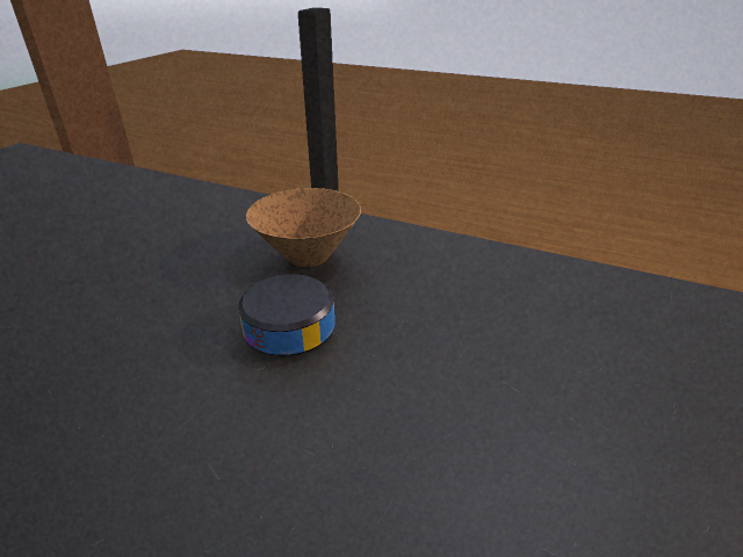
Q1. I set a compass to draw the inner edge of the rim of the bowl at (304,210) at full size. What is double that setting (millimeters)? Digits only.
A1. 122

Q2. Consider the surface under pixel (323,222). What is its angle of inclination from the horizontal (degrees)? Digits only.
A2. 56

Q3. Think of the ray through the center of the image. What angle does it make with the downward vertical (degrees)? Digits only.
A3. 57

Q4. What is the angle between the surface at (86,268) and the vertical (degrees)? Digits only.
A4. 90

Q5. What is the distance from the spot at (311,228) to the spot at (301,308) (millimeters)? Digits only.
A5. 183

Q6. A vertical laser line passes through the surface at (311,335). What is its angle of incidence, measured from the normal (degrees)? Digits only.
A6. 90

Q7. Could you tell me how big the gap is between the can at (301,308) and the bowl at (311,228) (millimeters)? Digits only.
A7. 36

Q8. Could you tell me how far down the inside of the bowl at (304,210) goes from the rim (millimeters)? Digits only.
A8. 53

